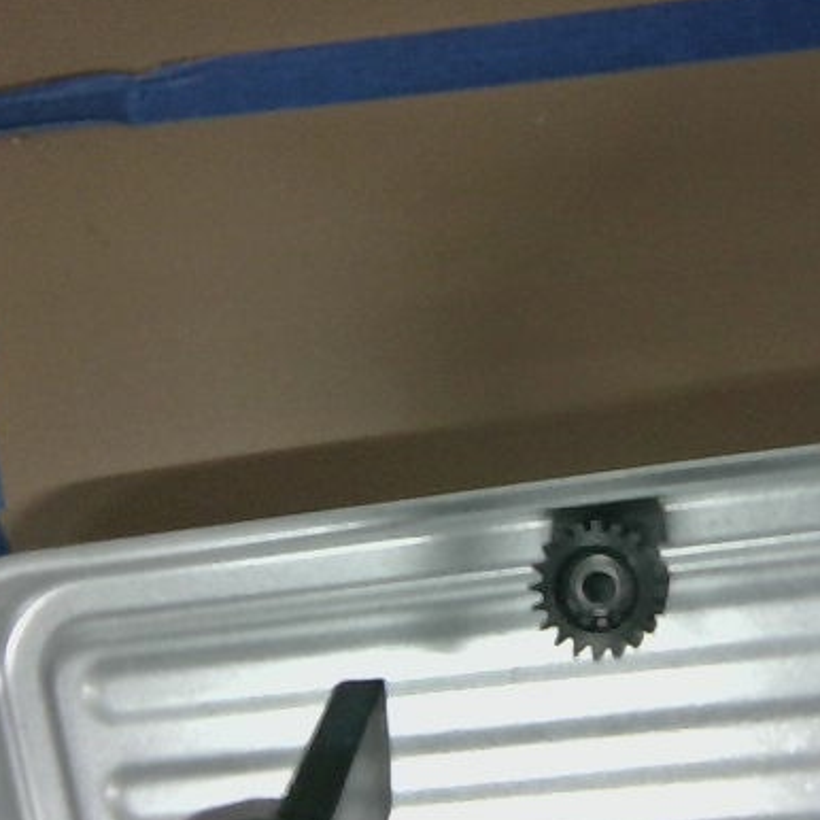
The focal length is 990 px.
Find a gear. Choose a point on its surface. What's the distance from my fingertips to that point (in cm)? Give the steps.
Where the fingertips would meet: pixel (629, 714), depth ≈ 16.0 cm
Gear: pixel (602, 583), depth ≈ 15.6 cm
Ahead = object depth - fingertip depth = 15.6 - 16.0 = -0.4 cm
Right of the fingertips ≈ -0.5 cm
Down from the fingertips ≈ -2.2 cm
Distance = √(ahead² + right² + down²) = √((-0.4)² + (-0.5)² + (-2.2)²) = 2.3 cm
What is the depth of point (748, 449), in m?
0.162
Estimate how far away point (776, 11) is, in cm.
15.6
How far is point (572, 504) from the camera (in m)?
0.159
